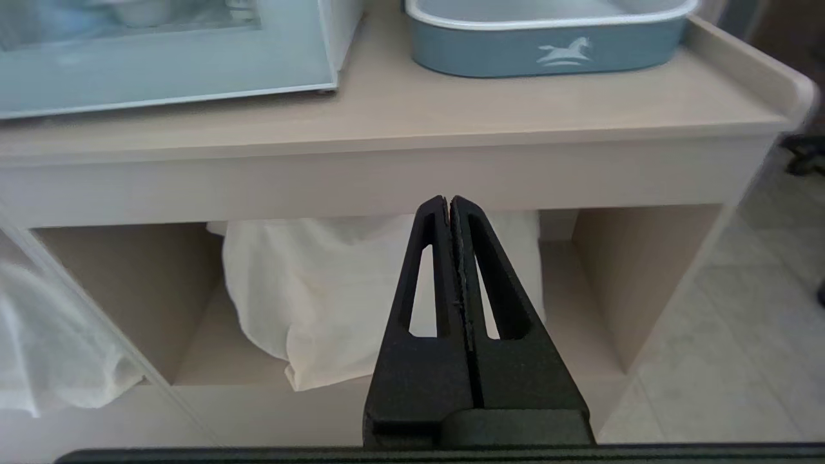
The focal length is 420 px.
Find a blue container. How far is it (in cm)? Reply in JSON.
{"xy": [479, 37], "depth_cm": 45.8}
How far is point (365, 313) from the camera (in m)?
0.70
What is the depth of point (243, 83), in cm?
44.8
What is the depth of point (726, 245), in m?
1.47
